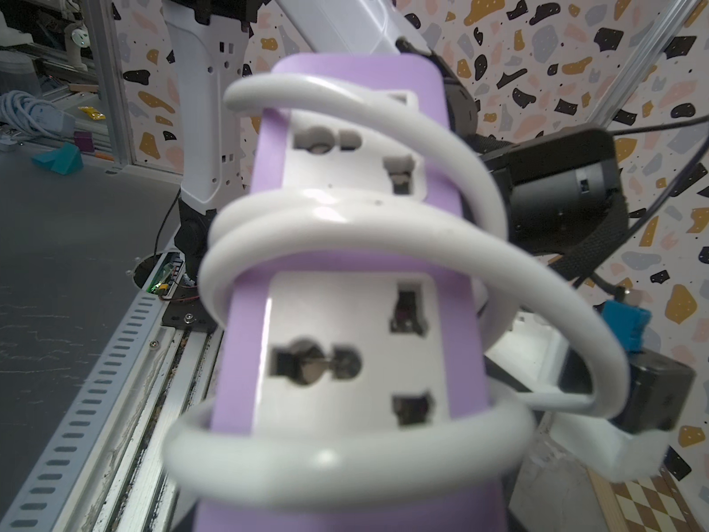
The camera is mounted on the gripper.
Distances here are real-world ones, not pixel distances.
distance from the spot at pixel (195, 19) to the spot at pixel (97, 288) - 36.3 centimeters
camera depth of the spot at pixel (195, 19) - 26.0 centimeters
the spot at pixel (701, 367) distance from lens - 49.6 centimeters
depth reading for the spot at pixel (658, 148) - 59.3 centimeters
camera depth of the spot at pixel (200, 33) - 26.3 centimeters
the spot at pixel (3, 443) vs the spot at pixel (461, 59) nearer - the spot at pixel (3, 443)
